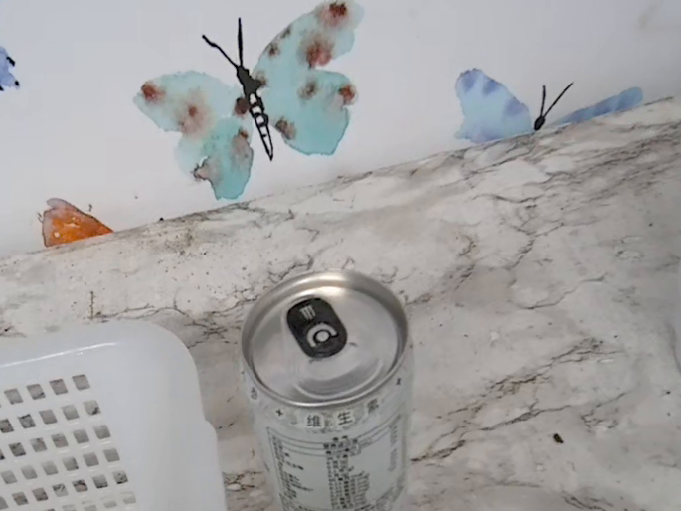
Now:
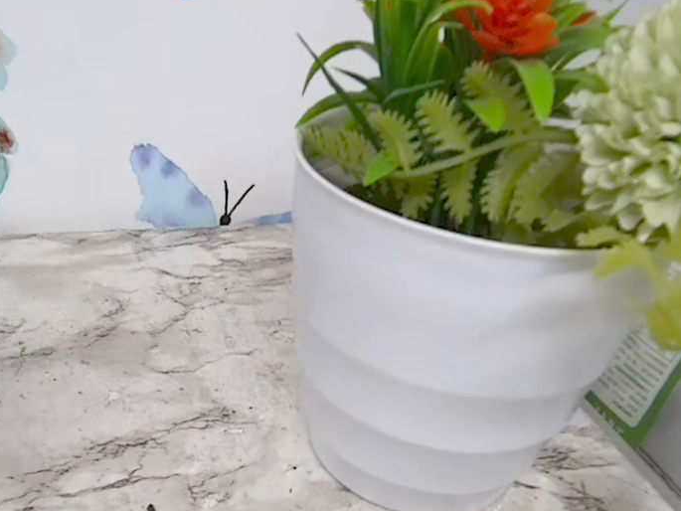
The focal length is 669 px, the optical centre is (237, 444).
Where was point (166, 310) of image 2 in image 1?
[513, 241]
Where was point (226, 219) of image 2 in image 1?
[540, 121]
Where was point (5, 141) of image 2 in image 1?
[348, 95]
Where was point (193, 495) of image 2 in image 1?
[587, 423]
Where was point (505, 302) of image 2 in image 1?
out of view
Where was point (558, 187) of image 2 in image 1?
out of view
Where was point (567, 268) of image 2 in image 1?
out of view
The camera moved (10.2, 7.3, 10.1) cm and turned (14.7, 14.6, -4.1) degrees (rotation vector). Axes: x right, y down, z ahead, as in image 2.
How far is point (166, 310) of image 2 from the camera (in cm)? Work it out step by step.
Same point in image 1: (513, 241)
Lens distortion: small, but non-square pixels can throw off triangulation
Depth by eye ≈ 36.4 cm
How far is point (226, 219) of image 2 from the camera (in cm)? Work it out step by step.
Same point in image 1: (540, 121)
Lens distortion: small, but non-square pixels can throw off triangulation
Depth by eye ≈ 45.4 cm
